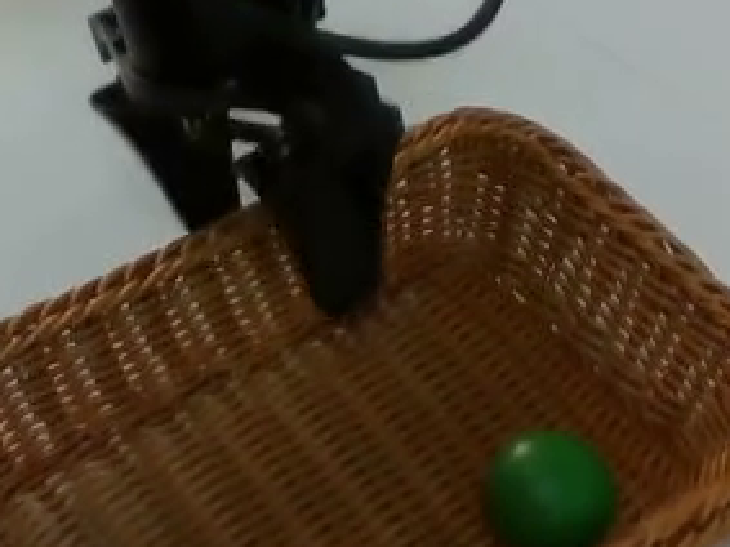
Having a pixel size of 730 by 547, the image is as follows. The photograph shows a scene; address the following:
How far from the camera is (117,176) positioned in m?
0.674

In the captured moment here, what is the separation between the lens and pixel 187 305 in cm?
56.9

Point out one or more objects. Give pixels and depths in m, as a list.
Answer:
- ball (555, 491): 0.537 m
- basket (135, 393): 0.571 m

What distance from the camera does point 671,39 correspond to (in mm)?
783

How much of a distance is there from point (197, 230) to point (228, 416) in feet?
0.233

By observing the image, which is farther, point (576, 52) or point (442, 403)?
point (576, 52)

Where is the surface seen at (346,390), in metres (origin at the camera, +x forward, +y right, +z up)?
(0.598, -0.007, -0.045)

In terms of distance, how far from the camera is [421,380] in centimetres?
60.6

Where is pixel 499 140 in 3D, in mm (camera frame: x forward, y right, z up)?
(627, 52, 52)

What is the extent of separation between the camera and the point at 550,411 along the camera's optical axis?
60.5 cm

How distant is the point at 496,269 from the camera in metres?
0.645

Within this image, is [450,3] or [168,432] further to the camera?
[450,3]

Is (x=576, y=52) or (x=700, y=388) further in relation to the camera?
(x=576, y=52)

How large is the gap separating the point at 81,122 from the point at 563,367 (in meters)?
0.238

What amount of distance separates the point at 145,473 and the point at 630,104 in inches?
12.29

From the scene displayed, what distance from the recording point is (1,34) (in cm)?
72.4

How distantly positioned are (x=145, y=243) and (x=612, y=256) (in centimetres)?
18.8

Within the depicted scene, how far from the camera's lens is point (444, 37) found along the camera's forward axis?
2.440 ft
